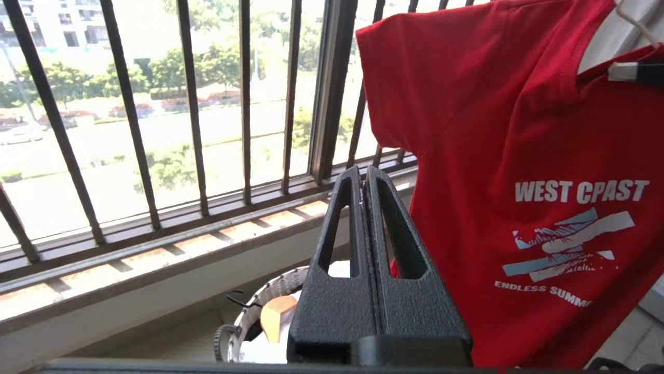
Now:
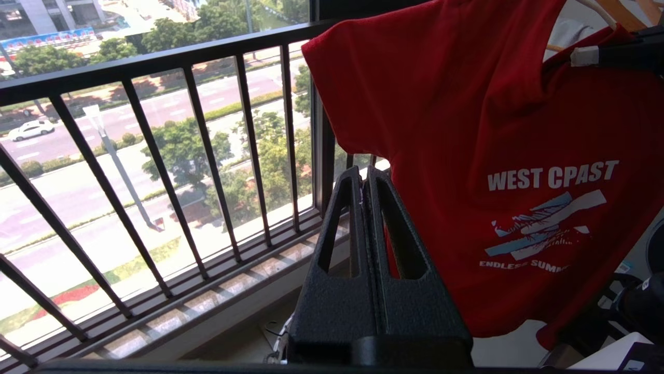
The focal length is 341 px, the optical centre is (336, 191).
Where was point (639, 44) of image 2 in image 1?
out of view
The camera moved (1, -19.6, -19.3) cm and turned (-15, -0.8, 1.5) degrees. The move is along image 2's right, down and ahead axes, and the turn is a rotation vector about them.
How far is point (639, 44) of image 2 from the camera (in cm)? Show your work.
Same point in image 1: out of view, so can't triangulate
Estimated depth ≈ 31.3 cm
